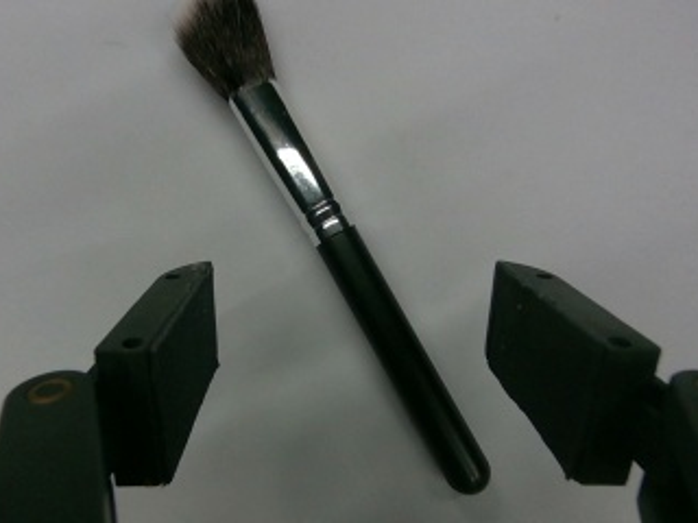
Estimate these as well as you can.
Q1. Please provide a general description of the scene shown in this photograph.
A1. A brush with a black handle, a shiny metallic ferrule and dark bristles lies diagonally on a plain, pale grey surface. Two dark gripper fingers extend into view from the lower left and lower right, one on each side of the brush handle.

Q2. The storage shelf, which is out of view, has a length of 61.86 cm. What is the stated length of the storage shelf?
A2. The stated length of the storage shelf is 61.86 cm.

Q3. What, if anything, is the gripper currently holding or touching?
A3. Nothing; the gripper is open.

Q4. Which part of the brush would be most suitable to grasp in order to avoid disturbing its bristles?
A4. The smooth handle.

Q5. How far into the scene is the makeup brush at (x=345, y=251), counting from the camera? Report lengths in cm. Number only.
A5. 12.5

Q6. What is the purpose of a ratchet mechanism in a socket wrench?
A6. It allows the wrench to turn a fastener in one direction while swinging back freely in the other.

